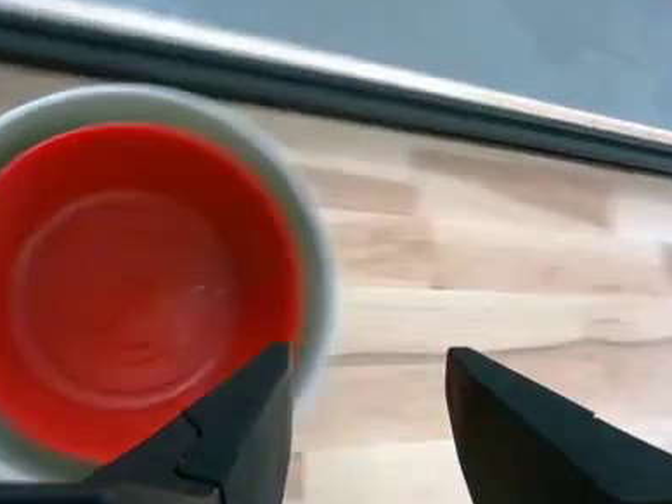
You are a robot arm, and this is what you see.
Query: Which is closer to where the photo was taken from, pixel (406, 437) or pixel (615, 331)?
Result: pixel (406, 437)
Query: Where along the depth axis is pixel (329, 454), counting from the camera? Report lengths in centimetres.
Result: roughly 29.9 cm
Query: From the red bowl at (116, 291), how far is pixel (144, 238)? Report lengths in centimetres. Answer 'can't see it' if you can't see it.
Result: roughly 2.8 cm
